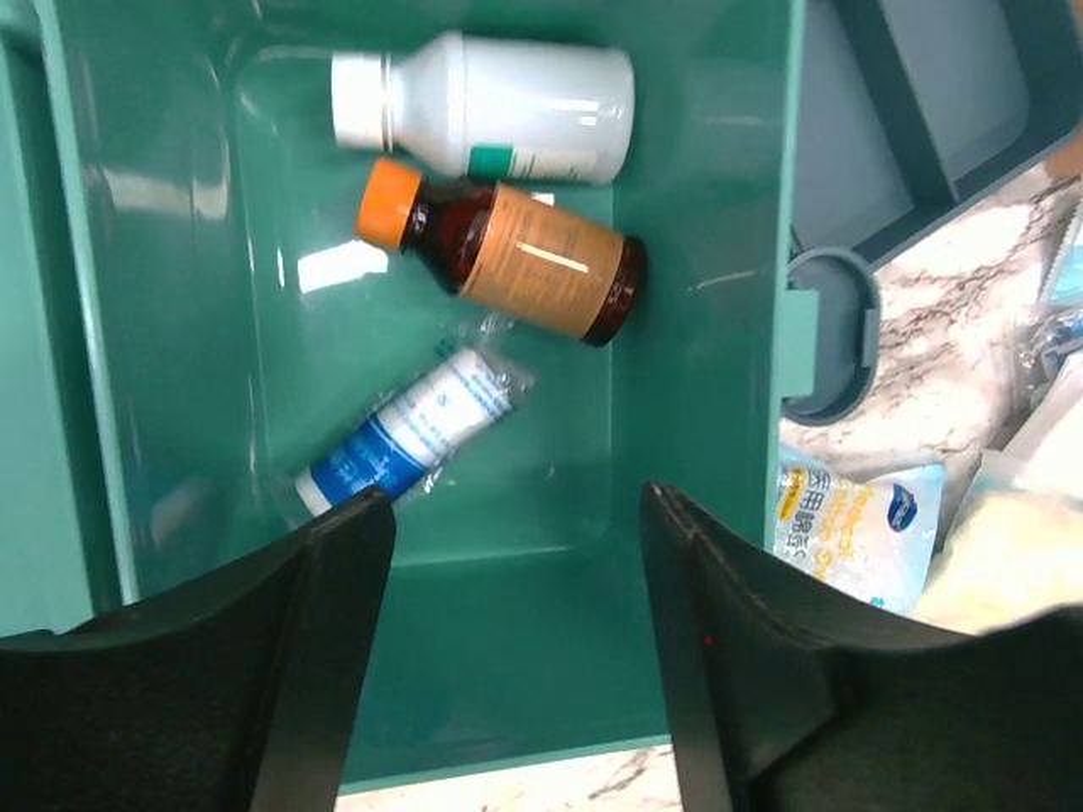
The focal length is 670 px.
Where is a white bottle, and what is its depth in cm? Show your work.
Pixel: (483, 109)
Edges: (332, 99), (633, 113)
Size in the image = √((633 − 332)² + (113 − 99)²) = 301 px
Actual size ≈ 9.8 cm
Distance = focal length × actual size ÷ size in the image = 670 × 9.8 ÷ 301 = 21.8 cm
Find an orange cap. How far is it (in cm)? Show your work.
Pixel: (393, 186)
Edges: (373, 243), (400, 165)
Size in the image = √((400 − 373)² + (243 − 165)²) = 83 px
Actual size ≈ 2.7 cm
Distance = focal length × actual size ÷ size in the image = 670 × 2.7 ÷ 83 = 21.8 cm
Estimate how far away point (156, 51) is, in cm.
16.7
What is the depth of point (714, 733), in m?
0.091
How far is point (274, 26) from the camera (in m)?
0.222
